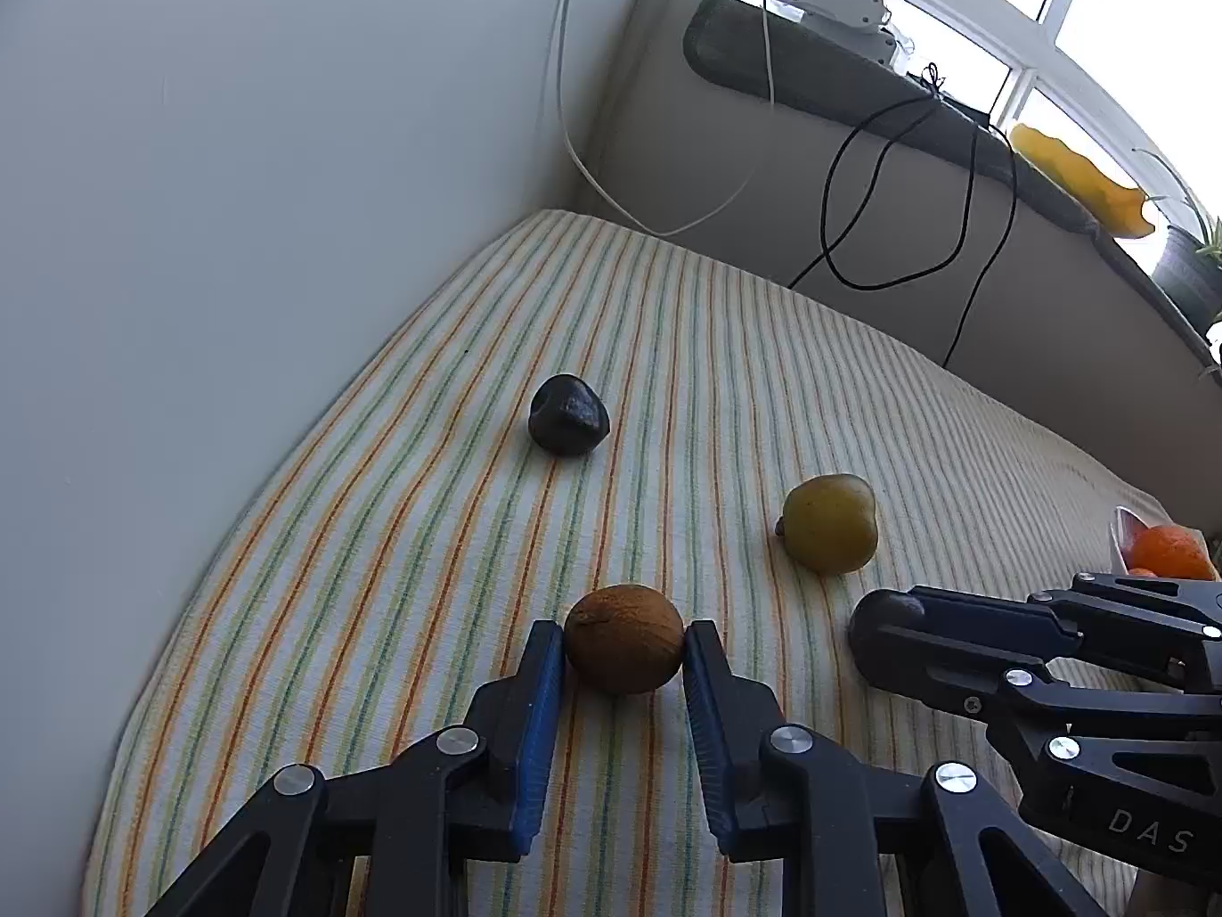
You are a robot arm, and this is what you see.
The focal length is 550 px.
Suppose a robot must pull the striped cloth seen at (422, 529), not push it, so it lines up with the image centre. Which side of the striped cloth seen at (422, 529) should the gripper hold, right or left? right
Suppose a half-photo thumbnail must include the part of the striped cloth seen at (422, 529). Which half, right or left, should it show? left
